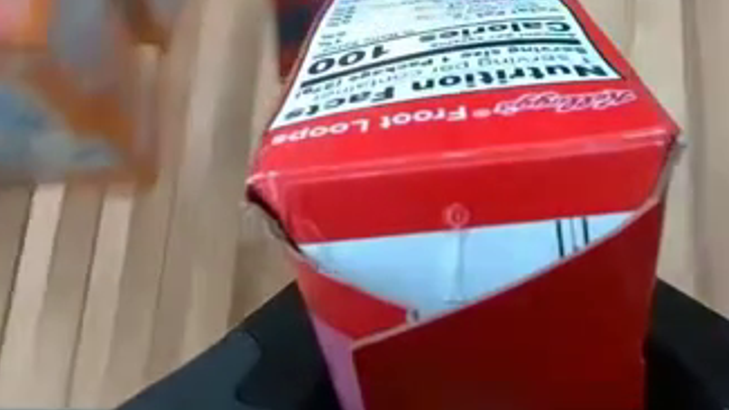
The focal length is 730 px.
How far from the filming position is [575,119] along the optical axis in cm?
6.2

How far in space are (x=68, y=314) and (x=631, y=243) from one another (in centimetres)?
26.1

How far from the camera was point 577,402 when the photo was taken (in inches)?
2.65

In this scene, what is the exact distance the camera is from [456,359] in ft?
0.207

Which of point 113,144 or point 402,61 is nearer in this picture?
point 402,61

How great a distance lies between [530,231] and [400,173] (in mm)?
12

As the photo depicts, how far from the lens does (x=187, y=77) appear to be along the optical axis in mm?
309

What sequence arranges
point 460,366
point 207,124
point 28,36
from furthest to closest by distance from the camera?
point 207,124 → point 28,36 → point 460,366

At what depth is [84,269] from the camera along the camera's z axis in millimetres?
286

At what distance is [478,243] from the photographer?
0.060m

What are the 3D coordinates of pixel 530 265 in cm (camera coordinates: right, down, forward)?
(1.4, 0.5, 6.0)

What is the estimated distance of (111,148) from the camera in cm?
25.2

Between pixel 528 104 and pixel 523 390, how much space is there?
0.085 ft

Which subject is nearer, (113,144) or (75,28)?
(75,28)

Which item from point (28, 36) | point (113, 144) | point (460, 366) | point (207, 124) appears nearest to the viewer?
point (460, 366)

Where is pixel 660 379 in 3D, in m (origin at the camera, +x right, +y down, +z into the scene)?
(0.030, 0.018, 0.073)

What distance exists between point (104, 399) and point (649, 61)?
272mm

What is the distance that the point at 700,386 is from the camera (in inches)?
2.57

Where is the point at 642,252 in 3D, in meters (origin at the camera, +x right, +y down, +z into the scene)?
(0.024, 0.004, 0.062)

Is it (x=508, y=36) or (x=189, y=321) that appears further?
(x=189, y=321)

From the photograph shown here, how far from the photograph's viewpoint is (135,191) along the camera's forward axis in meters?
0.295
